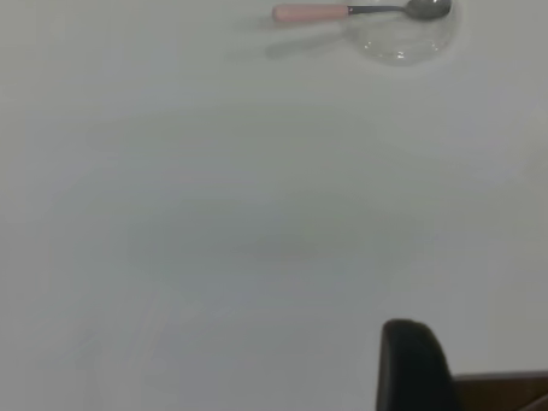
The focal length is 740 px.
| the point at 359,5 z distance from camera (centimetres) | 57.6 |
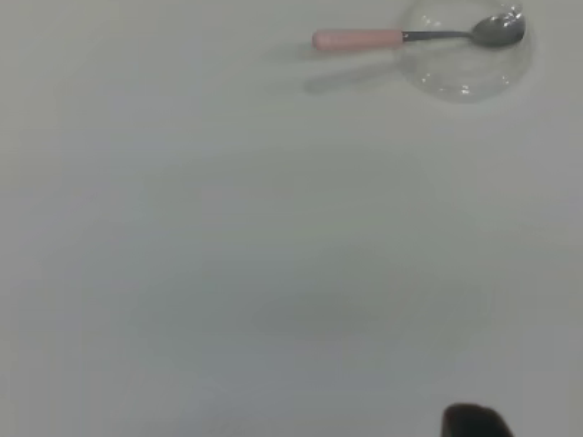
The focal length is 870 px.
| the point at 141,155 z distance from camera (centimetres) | 54.3 |
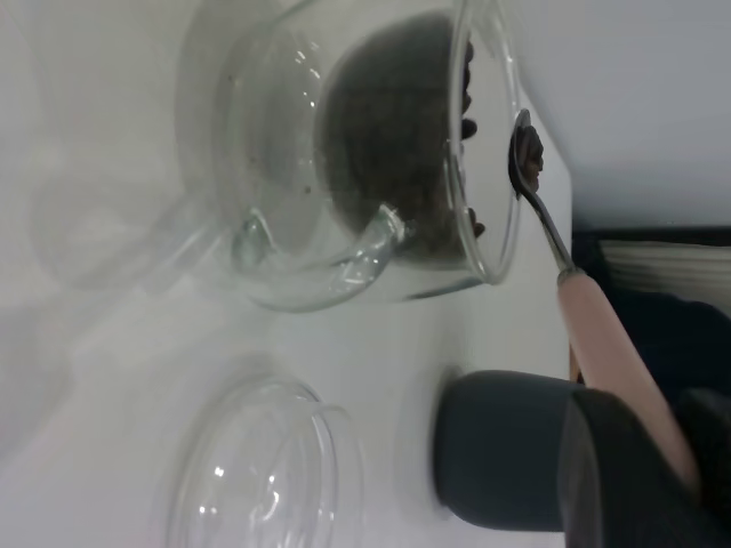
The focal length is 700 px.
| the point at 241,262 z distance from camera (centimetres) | 22.9 |
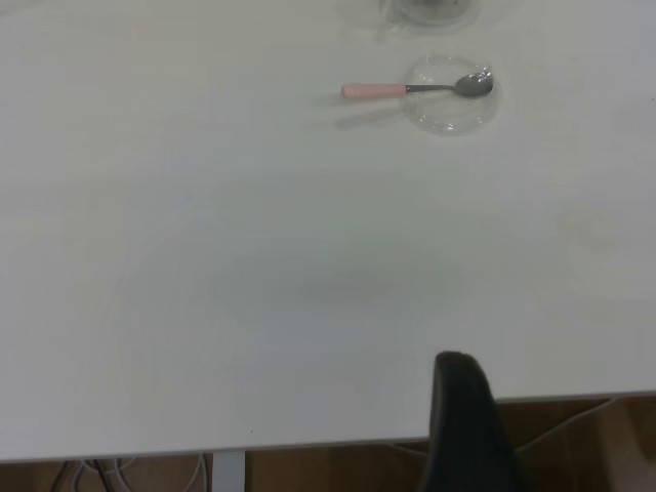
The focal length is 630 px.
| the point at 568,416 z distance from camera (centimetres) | 118.2 |
